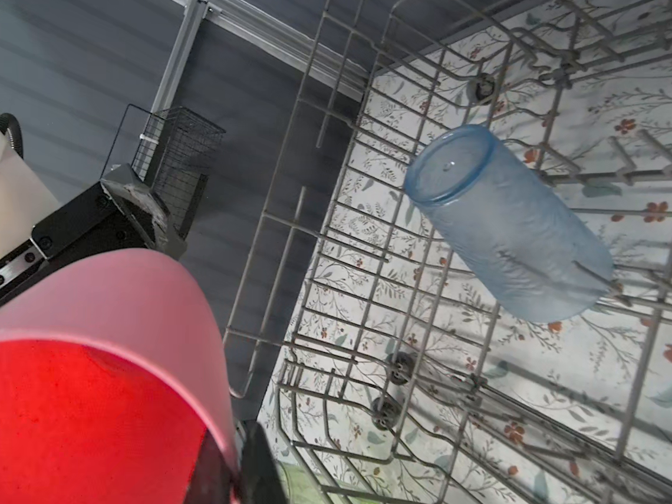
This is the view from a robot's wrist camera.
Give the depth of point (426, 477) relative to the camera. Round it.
0.46 meters
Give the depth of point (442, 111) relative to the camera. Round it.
0.61 meters
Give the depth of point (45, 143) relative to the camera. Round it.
0.59 meters
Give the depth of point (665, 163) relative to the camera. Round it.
0.37 meters
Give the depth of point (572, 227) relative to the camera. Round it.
0.32 meters
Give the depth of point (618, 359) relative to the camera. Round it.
0.36 meters
